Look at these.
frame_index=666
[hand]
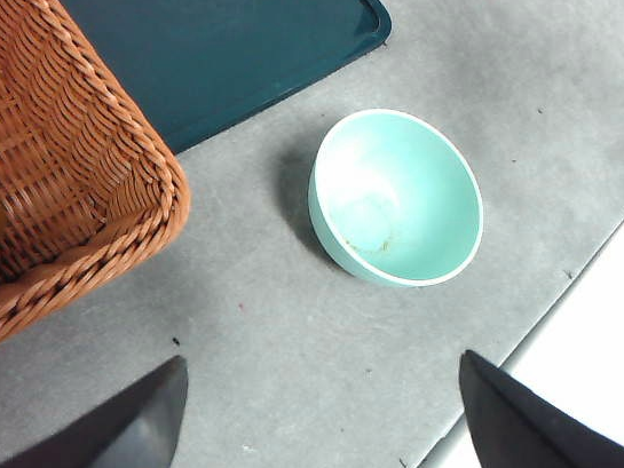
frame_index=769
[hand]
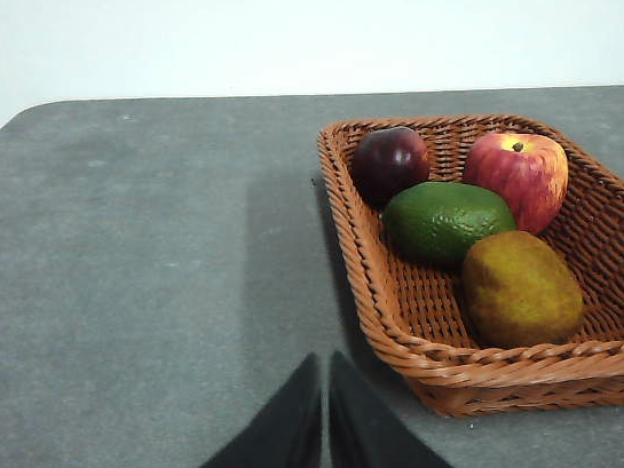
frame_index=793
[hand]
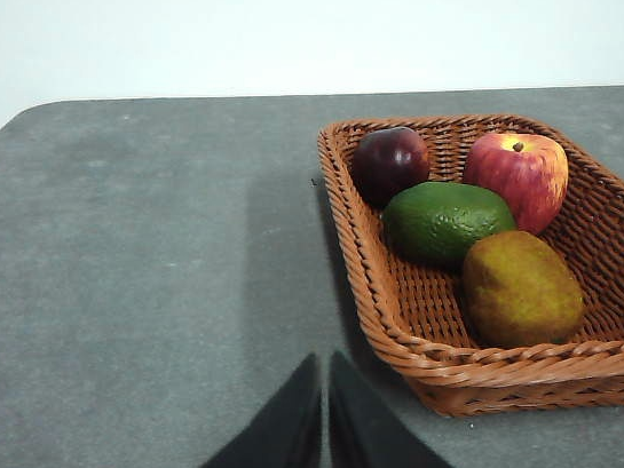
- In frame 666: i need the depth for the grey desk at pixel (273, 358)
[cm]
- approx. 31.7 cm
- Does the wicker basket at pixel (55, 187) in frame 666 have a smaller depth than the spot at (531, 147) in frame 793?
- yes
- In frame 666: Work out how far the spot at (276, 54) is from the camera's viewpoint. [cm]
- approx. 39.6 cm
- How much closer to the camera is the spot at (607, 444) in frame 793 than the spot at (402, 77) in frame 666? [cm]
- 20.2 cm
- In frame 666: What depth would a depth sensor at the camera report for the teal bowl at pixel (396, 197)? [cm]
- approx. 39.5 cm
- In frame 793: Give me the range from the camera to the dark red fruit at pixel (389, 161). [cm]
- approx. 38.0 cm
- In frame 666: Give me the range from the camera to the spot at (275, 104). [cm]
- approx. 38.3 cm
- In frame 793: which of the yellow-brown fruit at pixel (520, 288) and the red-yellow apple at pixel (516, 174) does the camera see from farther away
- the red-yellow apple
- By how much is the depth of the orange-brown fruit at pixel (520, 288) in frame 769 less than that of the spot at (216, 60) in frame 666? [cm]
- 11.6 cm
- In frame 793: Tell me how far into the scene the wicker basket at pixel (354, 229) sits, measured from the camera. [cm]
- approx. 29.3 cm
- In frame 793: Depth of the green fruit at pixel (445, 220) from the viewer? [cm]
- approx. 31.3 cm
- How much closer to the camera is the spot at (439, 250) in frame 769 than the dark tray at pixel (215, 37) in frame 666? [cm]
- 6.1 cm
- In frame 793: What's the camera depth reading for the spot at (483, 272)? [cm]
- approx. 27.5 cm
